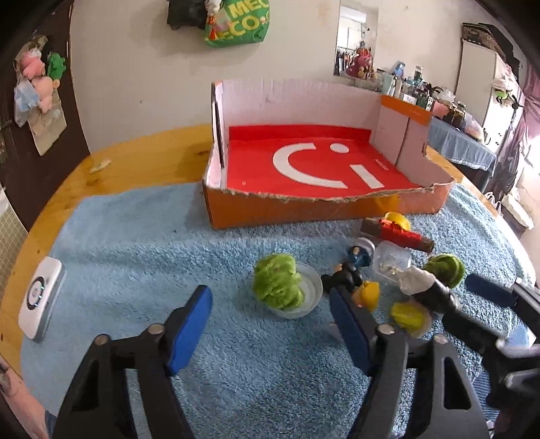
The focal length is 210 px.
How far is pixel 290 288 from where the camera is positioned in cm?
11.4

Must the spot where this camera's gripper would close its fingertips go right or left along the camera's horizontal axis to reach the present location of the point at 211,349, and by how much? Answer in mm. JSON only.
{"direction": "left", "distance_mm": 37}

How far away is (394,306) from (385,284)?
22 millimetres

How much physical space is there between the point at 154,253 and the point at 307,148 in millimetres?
265

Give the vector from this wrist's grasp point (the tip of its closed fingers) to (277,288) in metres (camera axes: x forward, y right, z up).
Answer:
(-0.017, 0.004, 0.005)

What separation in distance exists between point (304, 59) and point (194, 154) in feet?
3.85

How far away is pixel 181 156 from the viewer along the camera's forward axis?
300 mm

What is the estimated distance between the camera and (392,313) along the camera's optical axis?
0.406 feet

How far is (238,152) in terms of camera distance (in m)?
0.28

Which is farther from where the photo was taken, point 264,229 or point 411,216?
point 411,216

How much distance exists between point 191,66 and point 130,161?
1.02 meters

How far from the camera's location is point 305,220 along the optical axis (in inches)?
7.24

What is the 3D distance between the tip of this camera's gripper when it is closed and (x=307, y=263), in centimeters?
4.0

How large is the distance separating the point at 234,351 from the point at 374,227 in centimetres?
14.6

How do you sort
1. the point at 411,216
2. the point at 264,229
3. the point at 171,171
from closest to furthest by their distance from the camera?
1. the point at 264,229
2. the point at 411,216
3. the point at 171,171

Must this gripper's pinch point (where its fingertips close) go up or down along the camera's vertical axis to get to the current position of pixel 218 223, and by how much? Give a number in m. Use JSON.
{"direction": "up", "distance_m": 0.044}

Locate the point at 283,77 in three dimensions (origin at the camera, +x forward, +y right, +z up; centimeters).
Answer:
(100.2, 7.9, 96.1)

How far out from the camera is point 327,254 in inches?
6.34

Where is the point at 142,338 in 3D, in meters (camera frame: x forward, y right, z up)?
(0.062, -0.050, -0.041)

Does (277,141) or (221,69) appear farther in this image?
(221,69)

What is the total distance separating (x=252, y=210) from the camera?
163 mm

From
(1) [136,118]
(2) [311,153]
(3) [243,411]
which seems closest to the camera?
(3) [243,411]

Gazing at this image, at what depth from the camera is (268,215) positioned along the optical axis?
169 mm

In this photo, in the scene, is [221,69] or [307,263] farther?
[221,69]

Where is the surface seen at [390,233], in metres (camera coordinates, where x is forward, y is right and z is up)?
(0.158, 0.104, 0.001)

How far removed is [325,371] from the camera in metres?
0.10

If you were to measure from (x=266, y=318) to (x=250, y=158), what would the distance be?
0.22 meters
